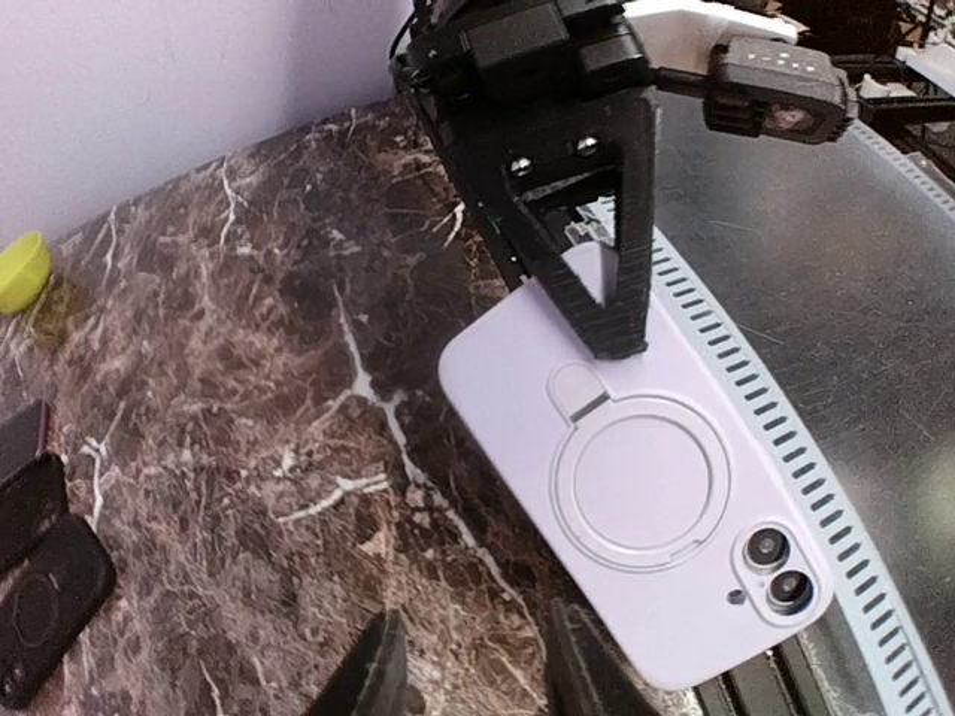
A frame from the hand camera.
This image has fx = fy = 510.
To center on the black phone case @ (67, 581), the arm must translate left.
The up/down offset of the black phone case @ (67, 581) from the tool axis, in the end effector's frame, is 15 centimetres down.
